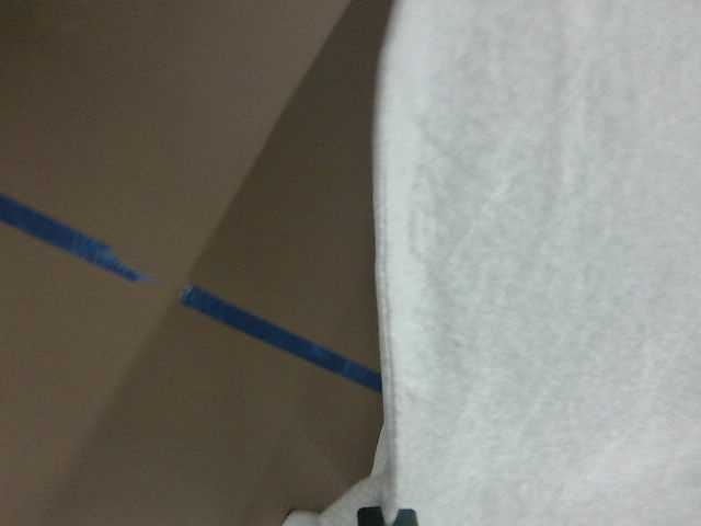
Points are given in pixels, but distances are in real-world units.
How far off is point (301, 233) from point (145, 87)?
0.341 ft

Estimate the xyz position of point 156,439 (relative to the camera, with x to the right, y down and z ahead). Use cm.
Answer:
(-10.2, 9.1, 26.8)

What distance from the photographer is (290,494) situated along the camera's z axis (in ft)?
0.978

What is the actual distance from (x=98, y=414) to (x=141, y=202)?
10.9cm

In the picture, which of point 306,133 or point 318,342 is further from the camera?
point 318,342

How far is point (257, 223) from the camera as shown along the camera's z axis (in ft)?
0.878

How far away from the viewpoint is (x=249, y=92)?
0.846 ft

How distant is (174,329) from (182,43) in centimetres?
14.1

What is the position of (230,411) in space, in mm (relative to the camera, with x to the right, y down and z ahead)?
(-66, 80, 280)

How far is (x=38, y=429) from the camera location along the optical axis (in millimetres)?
244

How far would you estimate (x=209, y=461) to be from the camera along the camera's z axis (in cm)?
28.0

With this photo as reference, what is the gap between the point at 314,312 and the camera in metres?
0.286

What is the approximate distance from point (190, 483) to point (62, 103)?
0.664 feet

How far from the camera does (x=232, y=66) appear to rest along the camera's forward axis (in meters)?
0.254

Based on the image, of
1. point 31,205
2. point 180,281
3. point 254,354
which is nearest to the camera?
point 31,205

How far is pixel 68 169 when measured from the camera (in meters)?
0.234

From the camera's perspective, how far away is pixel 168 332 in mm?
262

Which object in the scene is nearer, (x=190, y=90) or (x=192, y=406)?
(x=190, y=90)

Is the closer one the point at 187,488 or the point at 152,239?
the point at 152,239

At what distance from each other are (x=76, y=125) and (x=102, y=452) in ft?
0.527

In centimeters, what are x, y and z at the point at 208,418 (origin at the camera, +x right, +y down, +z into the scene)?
(-7.7, 8.2, 27.6)

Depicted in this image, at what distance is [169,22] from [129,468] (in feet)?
0.735

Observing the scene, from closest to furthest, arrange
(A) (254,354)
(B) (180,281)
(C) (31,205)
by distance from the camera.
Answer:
(C) (31,205) → (B) (180,281) → (A) (254,354)
